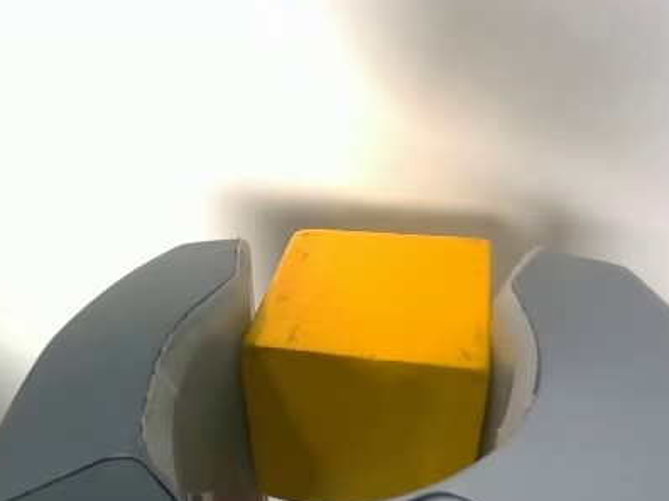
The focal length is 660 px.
Tell me if the spot at pixel (112, 120) is nearer to the camera than 8 cm.
A. No
B. Yes
A
distance from camera to the spot at pixel (561, 19)?
A. 5.5 cm
B. 22.5 cm
C. 8.8 cm
D. 14.1 cm
D
depth from camera for the spot at pixel (44, 196)
A. 18.1 cm
B. 59.4 cm
C. 32.8 cm
D. 10.0 cm
A
what is distance of the spot at pixel (659, 135) to the camera
A. 7.4 cm
B. 14.9 cm
B
Depth of the spot at pixel (468, 208) from the viewer?
A. 33.8 cm
B. 16.4 cm
B
The spot at pixel (215, 113) — depth?
A. 11.4 cm
B. 16.1 cm
B
how far away is the spot at pixel (433, 120) from the camera in this shot
A. 9.2 cm
B. 15.5 cm
B
What is the distance between the spot at pixel (659, 135) and the spot at pixel (44, 196), measured point to point?
A. 15.4 cm
B. 10.2 cm
C. 6.8 cm
A
